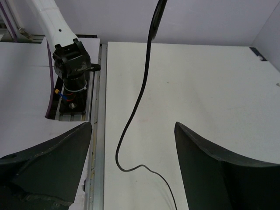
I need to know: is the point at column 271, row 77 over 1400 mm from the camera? No
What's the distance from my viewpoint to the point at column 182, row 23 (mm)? 720 mm
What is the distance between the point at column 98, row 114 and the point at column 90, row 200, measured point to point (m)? 0.222 m
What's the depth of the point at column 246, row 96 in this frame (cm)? 58.7 cm
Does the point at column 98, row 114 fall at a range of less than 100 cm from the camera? Yes
